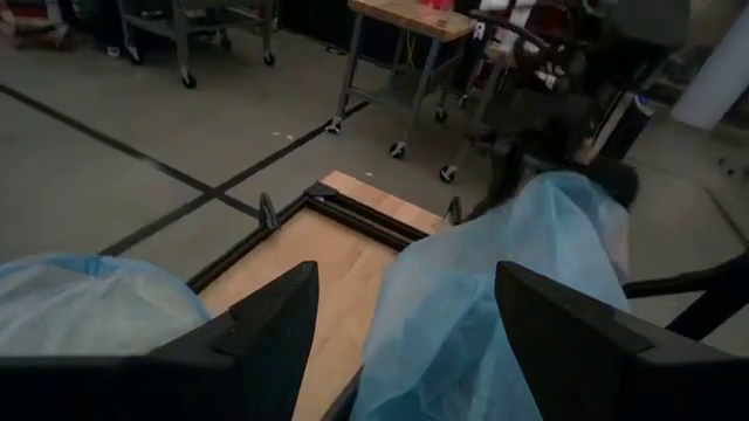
To point right at the bag at (87, 304), the image-frame shift for the gripper is down.
Laterally, the bag at (87, 304) lies away from the gripper tips by 0.319 m to the left.
In the gripper's forward direction, the gap from the tips to the bag at (87, 304) measures 0.243 m.
